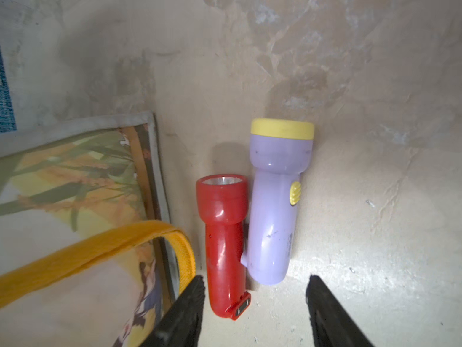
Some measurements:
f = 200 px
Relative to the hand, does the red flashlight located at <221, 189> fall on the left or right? left
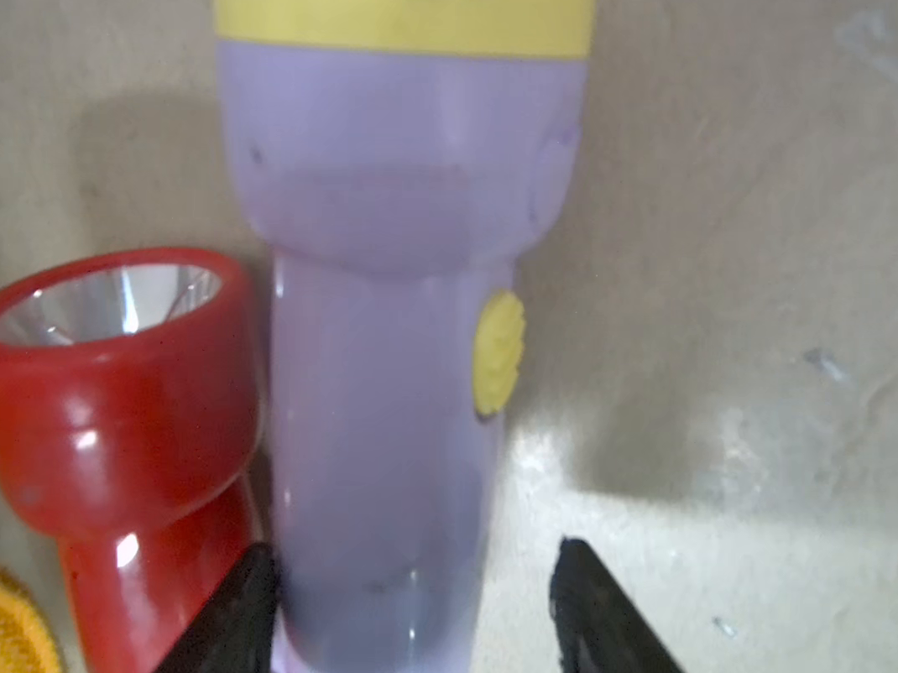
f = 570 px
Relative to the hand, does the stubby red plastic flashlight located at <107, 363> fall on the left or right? left
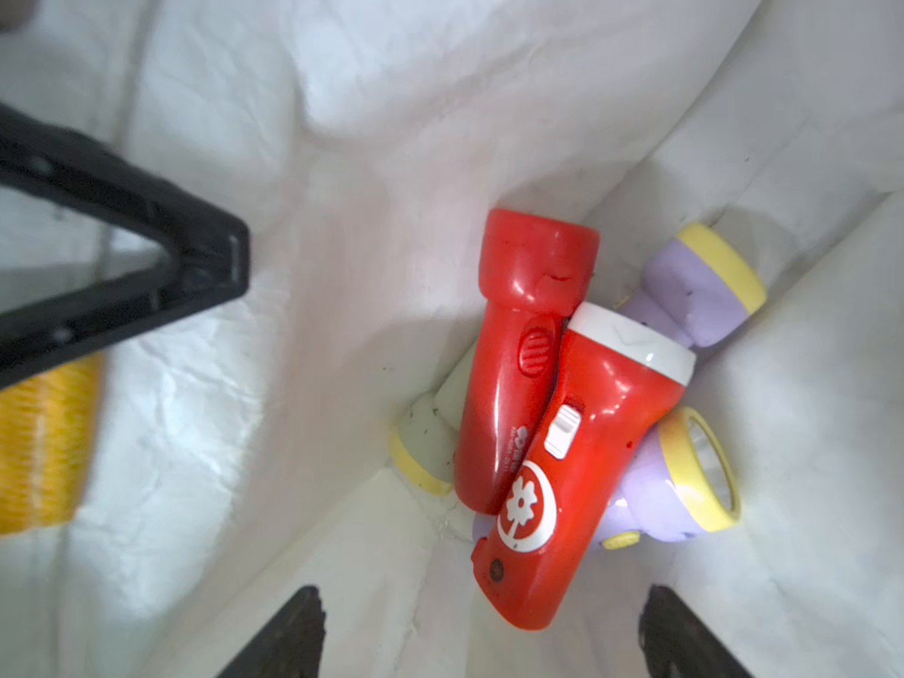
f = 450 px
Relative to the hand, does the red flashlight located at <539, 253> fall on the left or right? right
